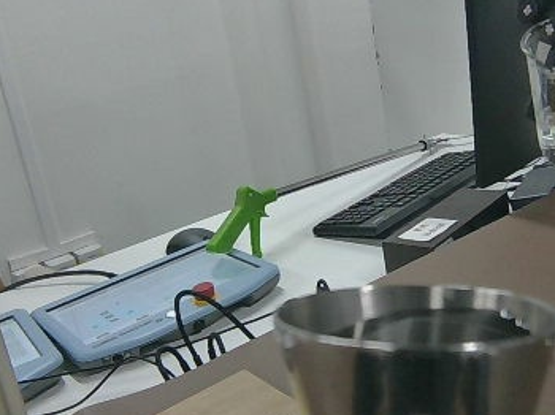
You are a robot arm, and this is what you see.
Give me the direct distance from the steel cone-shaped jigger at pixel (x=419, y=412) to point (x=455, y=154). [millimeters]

1431

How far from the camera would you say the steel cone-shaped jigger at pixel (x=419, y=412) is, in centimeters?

10.9

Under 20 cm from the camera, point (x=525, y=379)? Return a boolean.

True

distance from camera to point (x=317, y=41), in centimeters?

254.0

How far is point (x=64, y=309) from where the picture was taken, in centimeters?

106.8

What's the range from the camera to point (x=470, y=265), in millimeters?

776

